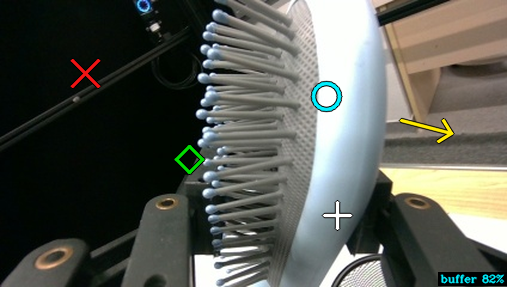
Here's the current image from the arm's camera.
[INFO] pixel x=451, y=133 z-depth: 1.212 meters.
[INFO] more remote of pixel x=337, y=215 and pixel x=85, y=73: Pixel x=85, y=73.
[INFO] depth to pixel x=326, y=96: 0.058 meters.
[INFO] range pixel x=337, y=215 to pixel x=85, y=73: 1.289 meters.
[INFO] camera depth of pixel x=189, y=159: 1.413 meters.
